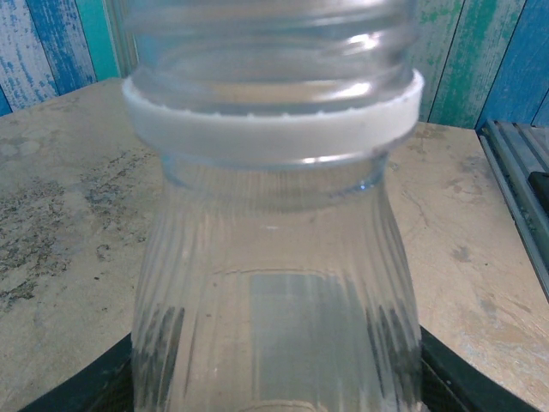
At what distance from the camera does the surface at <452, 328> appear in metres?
0.233

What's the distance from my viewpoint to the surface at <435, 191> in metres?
0.380

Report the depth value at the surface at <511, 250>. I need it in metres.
0.304

